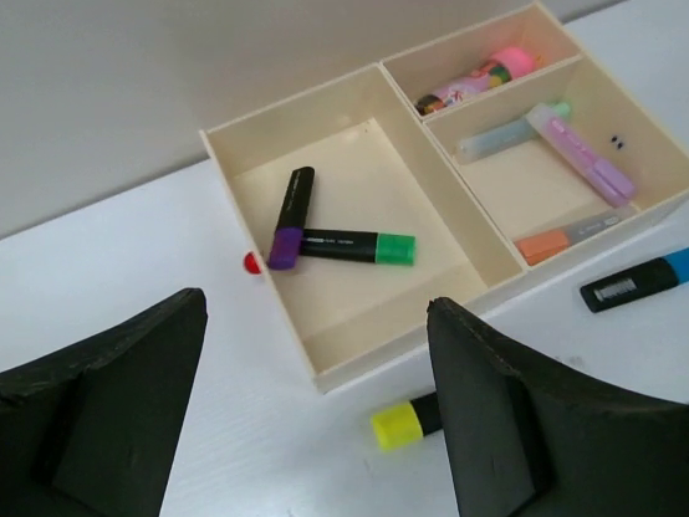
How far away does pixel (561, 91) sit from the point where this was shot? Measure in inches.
Roughly 17.8 inches

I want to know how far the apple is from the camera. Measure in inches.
The camera can't see the apple from here.

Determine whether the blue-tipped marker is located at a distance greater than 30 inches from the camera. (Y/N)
N

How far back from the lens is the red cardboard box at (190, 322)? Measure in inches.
This image doesn't seem to have a red cardboard box in it.

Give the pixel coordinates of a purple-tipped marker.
(290, 218)

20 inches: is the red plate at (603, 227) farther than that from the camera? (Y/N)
No red plate in view, so I can't say.

